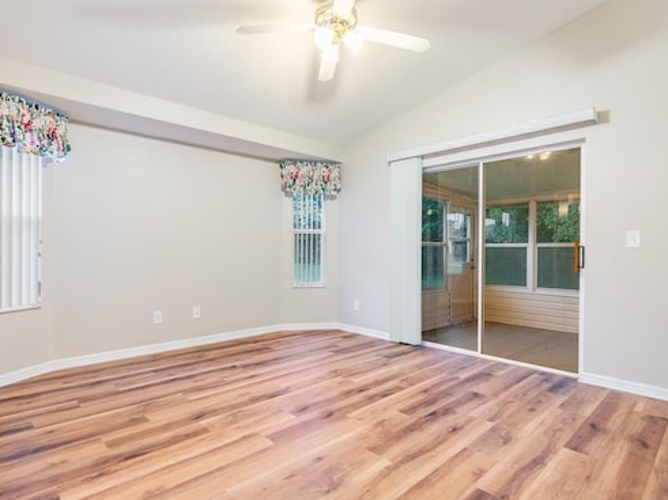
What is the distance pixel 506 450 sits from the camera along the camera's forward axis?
195 centimetres

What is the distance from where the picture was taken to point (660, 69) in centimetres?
274

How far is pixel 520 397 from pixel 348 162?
11.0 ft

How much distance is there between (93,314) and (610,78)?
15.7 feet

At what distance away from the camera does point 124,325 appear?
3.57 metres

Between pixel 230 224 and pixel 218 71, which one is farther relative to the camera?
pixel 230 224

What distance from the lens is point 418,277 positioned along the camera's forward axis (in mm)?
4166

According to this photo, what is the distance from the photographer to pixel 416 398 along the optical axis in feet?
8.67

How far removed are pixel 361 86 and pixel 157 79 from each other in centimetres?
184

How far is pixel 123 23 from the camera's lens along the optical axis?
2.58 m

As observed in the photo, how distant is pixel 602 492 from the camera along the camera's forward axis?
1609 millimetres

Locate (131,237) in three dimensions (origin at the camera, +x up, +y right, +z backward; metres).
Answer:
(0.12, -1.98, -3.62)

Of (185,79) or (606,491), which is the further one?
(185,79)

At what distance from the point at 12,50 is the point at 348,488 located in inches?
136

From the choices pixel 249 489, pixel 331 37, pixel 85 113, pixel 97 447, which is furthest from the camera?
pixel 85 113

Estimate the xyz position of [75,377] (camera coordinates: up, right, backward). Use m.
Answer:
(-1.04, -2.12, -3.00)

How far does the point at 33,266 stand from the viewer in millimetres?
3066

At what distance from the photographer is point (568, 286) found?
4.42 m

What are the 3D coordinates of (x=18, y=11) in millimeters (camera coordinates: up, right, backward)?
(1481, -1963, -2347)

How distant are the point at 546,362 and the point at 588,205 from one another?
150 centimetres

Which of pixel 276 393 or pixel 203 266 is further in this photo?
pixel 203 266

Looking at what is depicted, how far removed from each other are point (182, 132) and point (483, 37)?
286 centimetres

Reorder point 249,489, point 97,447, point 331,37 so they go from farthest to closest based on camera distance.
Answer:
1. point 331,37
2. point 97,447
3. point 249,489
